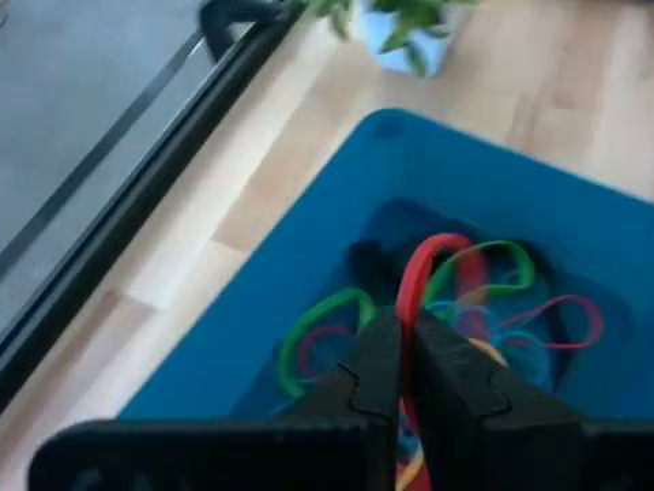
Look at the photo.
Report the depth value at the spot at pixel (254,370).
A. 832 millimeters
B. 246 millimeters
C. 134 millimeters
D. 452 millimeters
B
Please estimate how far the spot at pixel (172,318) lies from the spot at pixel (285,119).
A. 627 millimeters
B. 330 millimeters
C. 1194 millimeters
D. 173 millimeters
D
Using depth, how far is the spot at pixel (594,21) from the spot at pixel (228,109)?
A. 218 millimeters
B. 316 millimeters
B
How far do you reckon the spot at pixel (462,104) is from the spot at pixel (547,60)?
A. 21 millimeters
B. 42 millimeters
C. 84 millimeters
C
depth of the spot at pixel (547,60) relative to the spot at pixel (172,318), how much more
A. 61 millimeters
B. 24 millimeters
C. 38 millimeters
A
